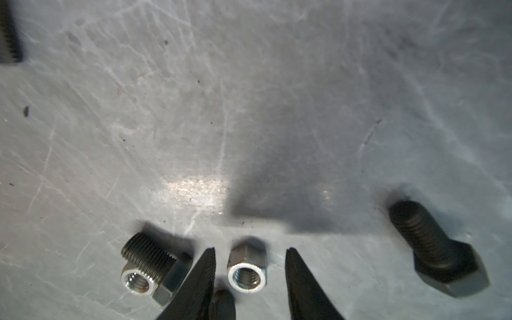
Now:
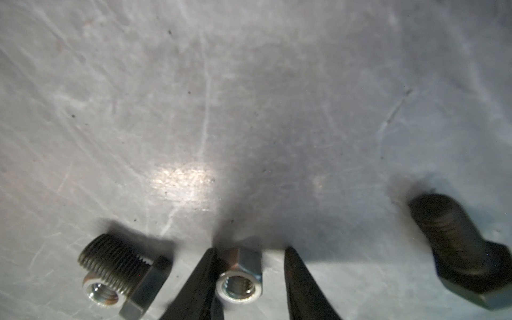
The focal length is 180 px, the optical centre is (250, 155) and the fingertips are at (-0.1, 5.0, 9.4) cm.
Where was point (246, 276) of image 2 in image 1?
[253, 268]
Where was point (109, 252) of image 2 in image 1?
[145, 247]
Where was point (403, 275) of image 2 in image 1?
[391, 273]
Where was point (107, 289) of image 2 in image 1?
[140, 280]
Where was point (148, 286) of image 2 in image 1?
[175, 275]
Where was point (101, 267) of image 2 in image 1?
[139, 259]
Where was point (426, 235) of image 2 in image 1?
[402, 235]
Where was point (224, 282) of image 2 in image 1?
[234, 273]
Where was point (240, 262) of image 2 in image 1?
[248, 258]
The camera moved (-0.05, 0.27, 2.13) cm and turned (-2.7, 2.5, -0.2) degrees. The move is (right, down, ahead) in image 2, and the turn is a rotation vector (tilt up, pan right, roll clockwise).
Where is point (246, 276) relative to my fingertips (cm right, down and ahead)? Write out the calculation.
Match in image 1: (253, 268)
Lens distortion: small
With the camera's turn undone = (253, 268) rotated by (2.7, -2.5, 0.2) degrees = (245, 257)
Parallax in y = 257 - 276 = -19 px
Pixels from centre = 257 - 155 = 102 px
Depth = (focal length * move down - pixels from centre * move ahead) / parallax = (180 * 0.27 - 102 * 2.13) / (-19) = (48.6 - 217.26) / (-19) = -168.66 / (-19) = 8.9 cm
Right of the camera ≈ -0.2 cm
Down from the camera ≈ 5.6 cm
Offset = (right, down, depth) - fingertips = (-0.2, 5.6, 8.9) - (-0.1, 5.0, 9.4) = (-0.1, 0.6, -0.5) cm
Would the fingertips close on that exact spot? yes
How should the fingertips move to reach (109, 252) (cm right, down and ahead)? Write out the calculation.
Match in image 1: (145, 247)
Lens distortion: small
With the camera's turn undone = (145, 247) rotated by (2.7, -2.5, 0.2) degrees = (136, 238)
Parallax in x = 136 - 109 = 27 px
Pixels from centre = 136 - 250 = -114 px
Depth = (focal length * move right - pixels from centre * move ahead) / parallax = (180 * (-0.05) - (-114) * 2.13) / 27 = (-9 - (-242.82)) / 27 = 233.82 / 27 = 8.7 cm
Right of the camera ≈ -6.8 cm
Down from the camera ≈ 4.4 cm
Offset = (right, down, depth) - fingertips = (-6.8, 4.4, 8.7) - (-0.1, 5.0, 9.4) = (-6.7, -0.6, -0.7) cm
Would the fingertips close on that exact spot? no
